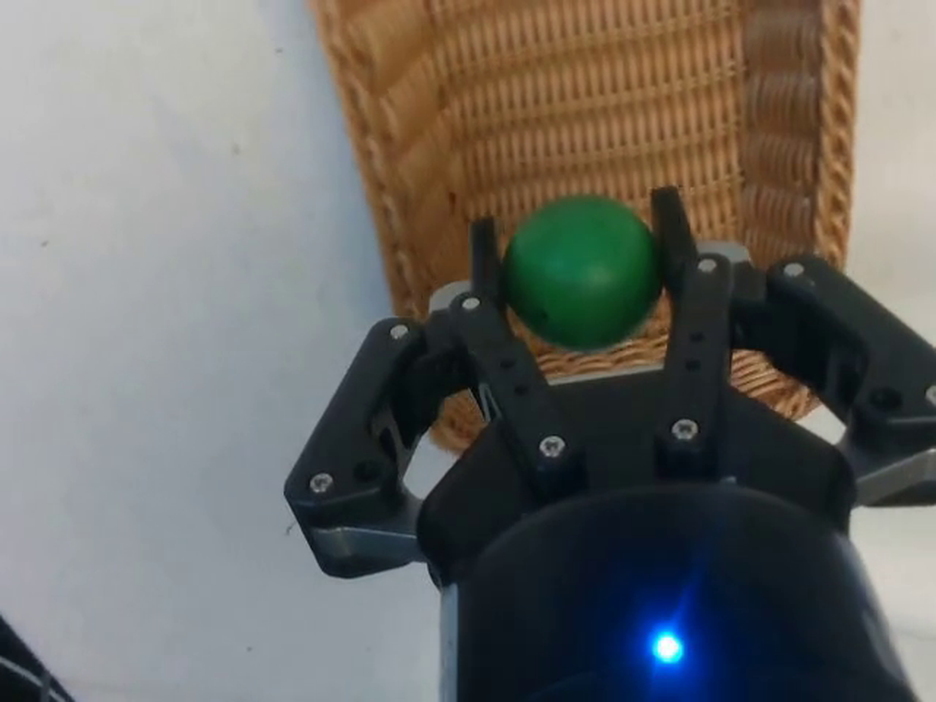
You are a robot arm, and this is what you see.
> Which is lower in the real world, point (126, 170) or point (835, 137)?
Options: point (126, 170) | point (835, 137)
point (126, 170)
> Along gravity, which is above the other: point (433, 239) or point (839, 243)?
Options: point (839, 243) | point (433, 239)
point (839, 243)
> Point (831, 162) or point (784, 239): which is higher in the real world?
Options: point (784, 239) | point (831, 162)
point (831, 162)
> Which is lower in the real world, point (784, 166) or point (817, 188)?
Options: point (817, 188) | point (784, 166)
point (784, 166)
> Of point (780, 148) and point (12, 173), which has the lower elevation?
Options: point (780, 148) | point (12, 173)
point (12, 173)
